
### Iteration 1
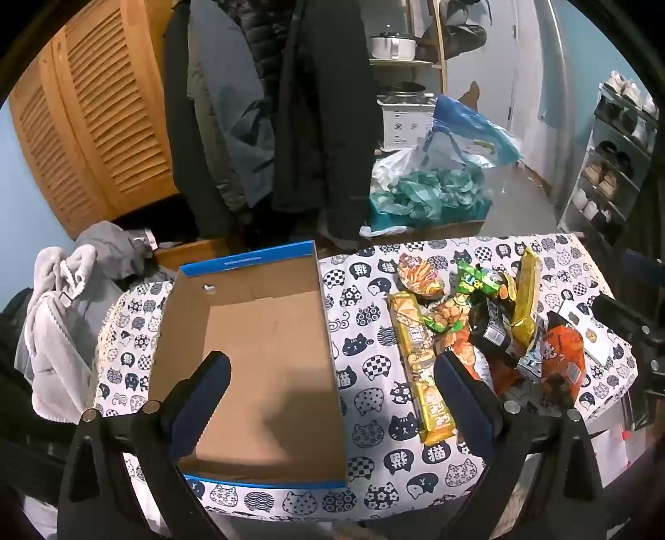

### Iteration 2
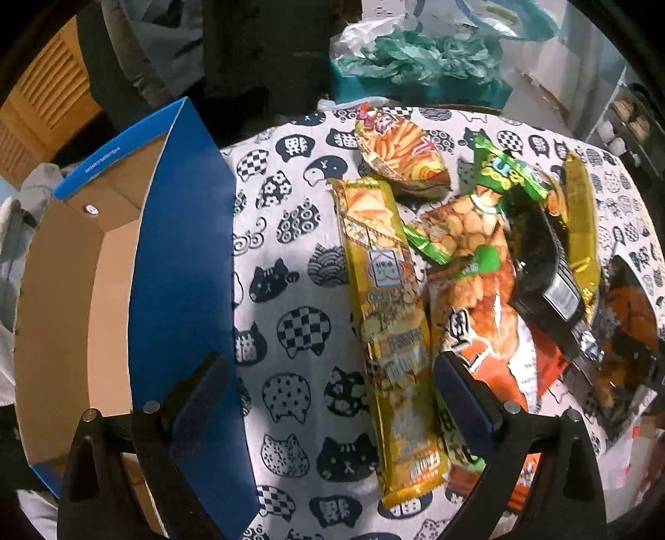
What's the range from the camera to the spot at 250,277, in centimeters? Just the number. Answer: 19.9
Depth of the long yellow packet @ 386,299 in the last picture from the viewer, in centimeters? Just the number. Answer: 14.0
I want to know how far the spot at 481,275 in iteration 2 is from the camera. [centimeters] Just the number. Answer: 11.0
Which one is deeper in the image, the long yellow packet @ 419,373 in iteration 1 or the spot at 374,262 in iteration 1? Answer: spot at 374,262 in iteration 1
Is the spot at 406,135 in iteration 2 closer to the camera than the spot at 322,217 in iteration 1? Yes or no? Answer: yes
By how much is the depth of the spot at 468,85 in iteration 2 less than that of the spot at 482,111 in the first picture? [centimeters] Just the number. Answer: 88.0
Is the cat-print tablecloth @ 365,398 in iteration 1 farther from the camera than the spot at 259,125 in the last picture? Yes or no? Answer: no
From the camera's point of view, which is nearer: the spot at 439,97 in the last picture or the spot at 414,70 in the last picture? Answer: spot at 414,70 in the last picture
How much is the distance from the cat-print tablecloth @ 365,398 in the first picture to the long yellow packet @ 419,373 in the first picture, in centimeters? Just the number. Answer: 6.0
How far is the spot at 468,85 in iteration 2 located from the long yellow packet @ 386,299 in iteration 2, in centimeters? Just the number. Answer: 39.4
